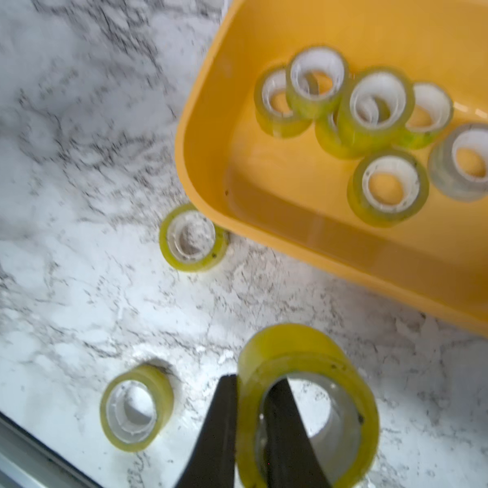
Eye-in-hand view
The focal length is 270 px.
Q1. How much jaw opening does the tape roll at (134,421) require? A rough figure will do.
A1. around 5 centimeters

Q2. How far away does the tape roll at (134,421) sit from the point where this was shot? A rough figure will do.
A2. around 19 centimeters

